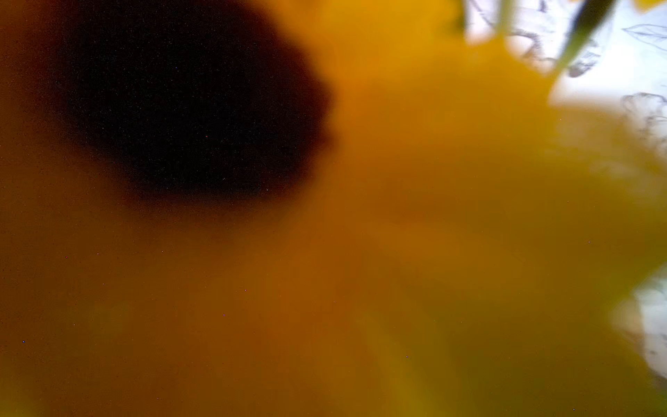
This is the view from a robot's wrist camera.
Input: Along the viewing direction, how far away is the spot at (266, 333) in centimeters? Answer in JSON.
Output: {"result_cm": 4.7}
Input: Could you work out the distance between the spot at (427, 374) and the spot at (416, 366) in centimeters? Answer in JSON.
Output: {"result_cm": 0.5}
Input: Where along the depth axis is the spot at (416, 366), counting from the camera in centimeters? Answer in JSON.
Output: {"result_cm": 9.2}
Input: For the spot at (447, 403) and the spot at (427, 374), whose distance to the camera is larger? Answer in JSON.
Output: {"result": "spot at (427, 374)"}
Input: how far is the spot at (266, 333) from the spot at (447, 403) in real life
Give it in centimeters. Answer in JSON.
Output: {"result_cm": 5.0}
